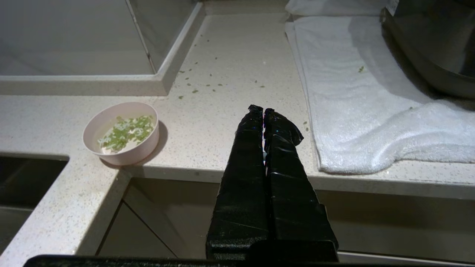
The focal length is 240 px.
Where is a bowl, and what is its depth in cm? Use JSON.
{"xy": [129, 109], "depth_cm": 43.2}
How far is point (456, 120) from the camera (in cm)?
38.6
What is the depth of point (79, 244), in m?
0.315
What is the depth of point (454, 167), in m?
0.350
